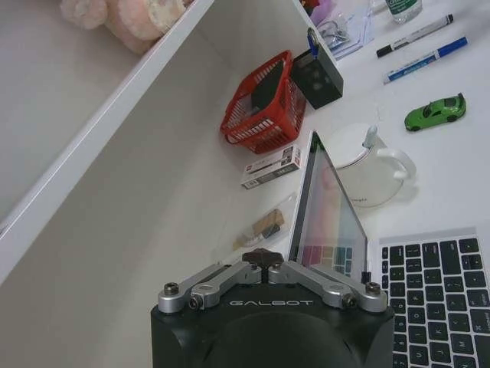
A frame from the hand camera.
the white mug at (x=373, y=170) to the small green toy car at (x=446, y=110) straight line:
15.2 centimetres.
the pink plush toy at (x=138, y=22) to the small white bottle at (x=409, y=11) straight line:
58.7 centimetres.
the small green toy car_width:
3.5 centimetres.
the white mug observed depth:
40.0 centimetres.
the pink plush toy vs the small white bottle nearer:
The pink plush toy.
